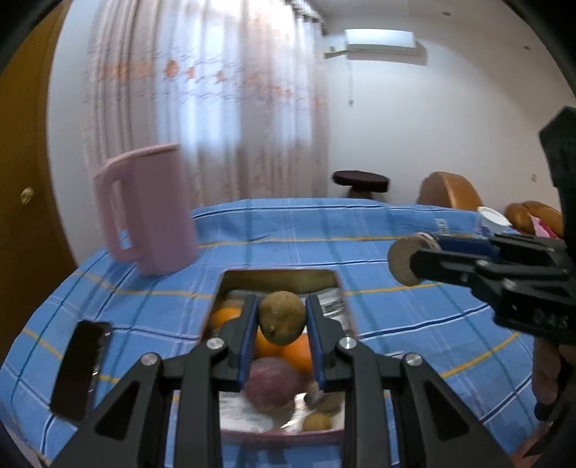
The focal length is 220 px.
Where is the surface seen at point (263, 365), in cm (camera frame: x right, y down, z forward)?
(-1.4, 9.3, 15.5)

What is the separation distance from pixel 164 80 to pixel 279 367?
3.807 ft

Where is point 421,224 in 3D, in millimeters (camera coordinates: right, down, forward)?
(329, -51, 441)

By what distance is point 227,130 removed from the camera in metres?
1.160

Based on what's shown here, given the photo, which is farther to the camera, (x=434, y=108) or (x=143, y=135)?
(x=434, y=108)

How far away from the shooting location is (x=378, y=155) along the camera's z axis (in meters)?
2.237

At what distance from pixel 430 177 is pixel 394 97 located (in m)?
1.138

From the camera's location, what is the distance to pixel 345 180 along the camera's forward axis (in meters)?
2.010

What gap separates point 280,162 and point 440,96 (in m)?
2.064

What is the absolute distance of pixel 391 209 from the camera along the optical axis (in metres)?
0.456

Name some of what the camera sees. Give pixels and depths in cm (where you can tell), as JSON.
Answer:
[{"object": "white mug", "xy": [493, 221]}, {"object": "purple fruit", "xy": [275, 383], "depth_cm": 14.1}, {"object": "black phone", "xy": [81, 367]}, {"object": "brown kiwi", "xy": [282, 316], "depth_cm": 10.5}, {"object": "stool", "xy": [360, 181], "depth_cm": 194.8}, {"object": "blue checked tablecloth", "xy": [396, 324], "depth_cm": 23.8}]

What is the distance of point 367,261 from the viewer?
1.206 ft

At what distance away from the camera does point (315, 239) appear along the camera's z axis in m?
0.431

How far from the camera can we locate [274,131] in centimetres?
151.5

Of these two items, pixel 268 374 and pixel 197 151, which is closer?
pixel 268 374

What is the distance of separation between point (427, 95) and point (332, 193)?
1.745 m

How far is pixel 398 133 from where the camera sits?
201.2 cm
